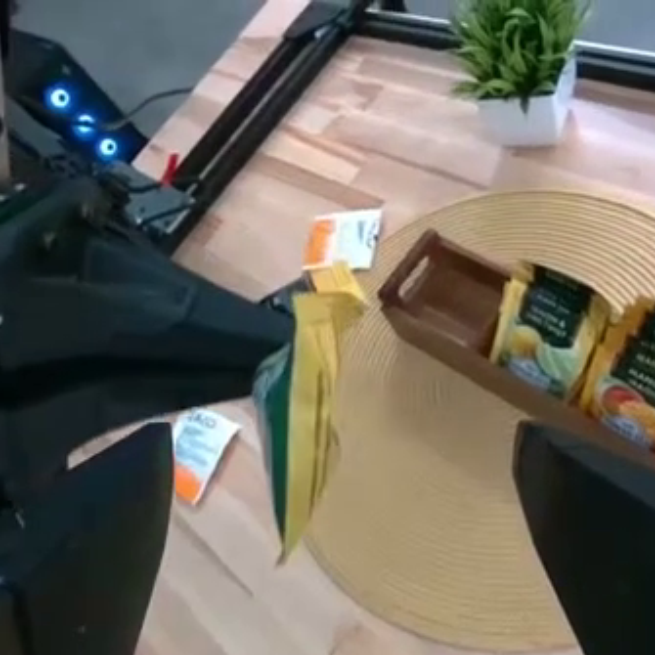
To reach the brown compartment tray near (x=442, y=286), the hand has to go right.
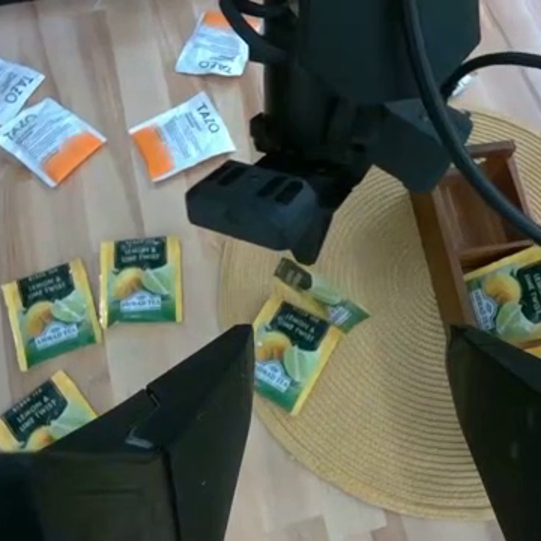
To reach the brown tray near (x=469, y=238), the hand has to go right.
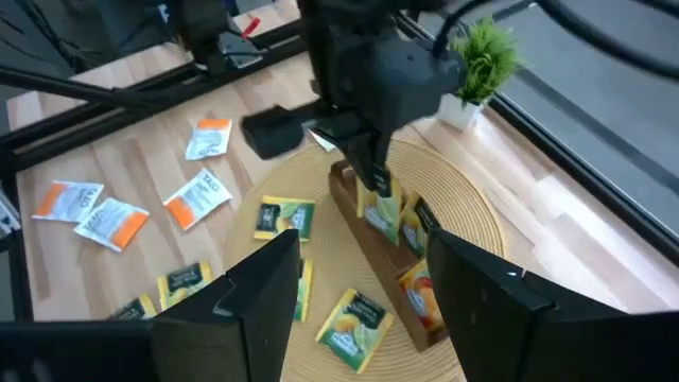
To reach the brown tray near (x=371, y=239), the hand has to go right.
